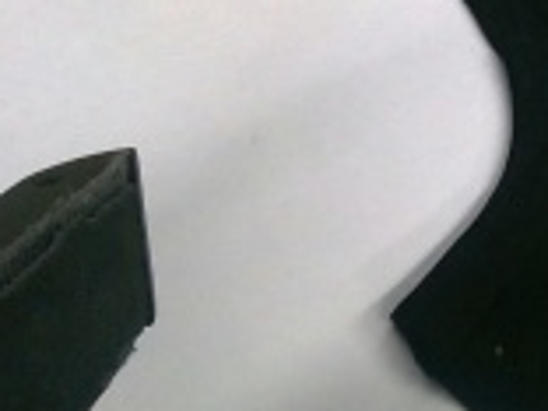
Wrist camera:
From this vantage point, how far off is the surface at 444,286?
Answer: 0.178 meters
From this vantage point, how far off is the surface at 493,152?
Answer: 0.199 meters
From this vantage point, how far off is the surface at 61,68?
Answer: 0.213 meters
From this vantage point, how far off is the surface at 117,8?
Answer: 0.222 meters
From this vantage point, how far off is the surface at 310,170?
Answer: 0.197 meters
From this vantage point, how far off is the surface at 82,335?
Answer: 0.083 meters
